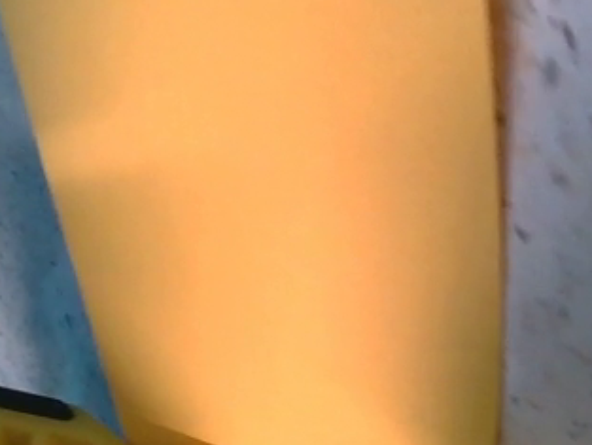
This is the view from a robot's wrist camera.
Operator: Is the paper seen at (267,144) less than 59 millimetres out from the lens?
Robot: no
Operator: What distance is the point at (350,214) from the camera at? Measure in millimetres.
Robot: around 102 millimetres
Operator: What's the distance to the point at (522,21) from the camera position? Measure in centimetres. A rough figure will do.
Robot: around 8 centimetres
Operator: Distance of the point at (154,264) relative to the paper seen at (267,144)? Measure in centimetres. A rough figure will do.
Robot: around 4 centimetres
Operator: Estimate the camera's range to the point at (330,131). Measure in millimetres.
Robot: around 101 millimetres
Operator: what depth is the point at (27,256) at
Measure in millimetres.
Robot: around 218 millimetres
